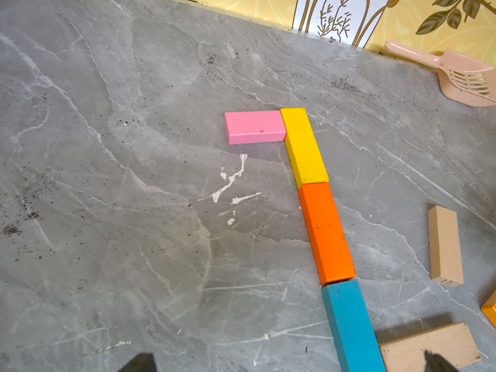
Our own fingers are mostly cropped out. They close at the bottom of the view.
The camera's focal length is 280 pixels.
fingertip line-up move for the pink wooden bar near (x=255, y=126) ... Left: 1.1 inches / up: 1.4 inches
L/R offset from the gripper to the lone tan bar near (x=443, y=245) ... Right: 6.2 inches
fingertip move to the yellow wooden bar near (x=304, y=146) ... Right: 0.8 inches / up: 0.7 inches / forward: 8.7 inches
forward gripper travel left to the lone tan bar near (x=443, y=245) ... 6.6 inches
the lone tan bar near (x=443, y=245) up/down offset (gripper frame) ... Down: 2.4 inches
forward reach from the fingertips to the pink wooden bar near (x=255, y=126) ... 8.9 inches
